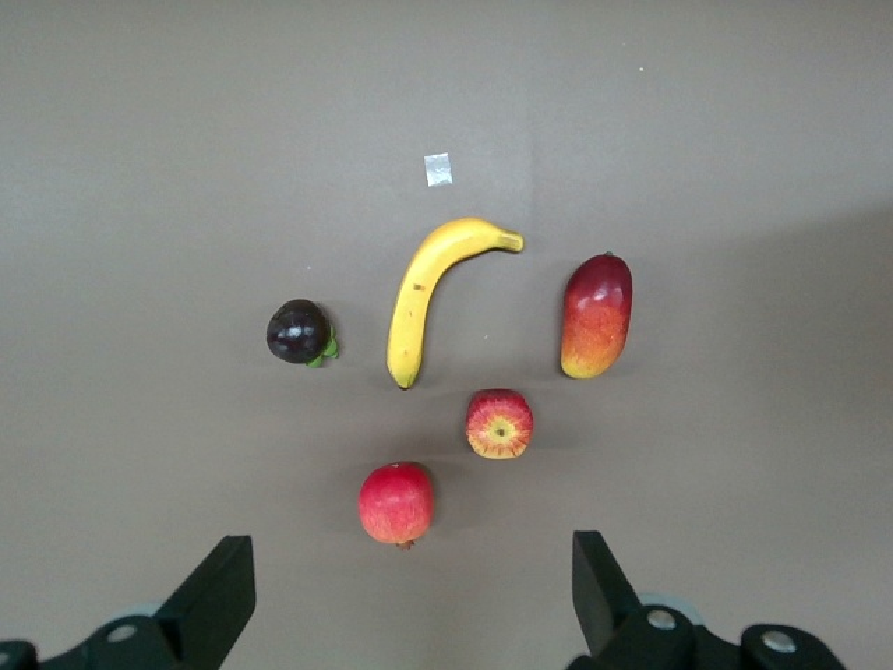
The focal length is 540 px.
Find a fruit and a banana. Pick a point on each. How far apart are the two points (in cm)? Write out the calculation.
Fruit: at (500, 418), depth ≈ 50.9 cm
Banana: at (463, 237), depth ≈ 50.8 cm
Gap across the image ≈ 17.2 cm
Depth gap = 50.9 - 50.8 = 0.1 cm
Total distance = √(gap across the image² + depth gap²) = √(17.2² + 0.1²) = 17.2 cm
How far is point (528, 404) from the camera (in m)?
0.567
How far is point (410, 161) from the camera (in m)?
0.530
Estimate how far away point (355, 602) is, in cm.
61.3
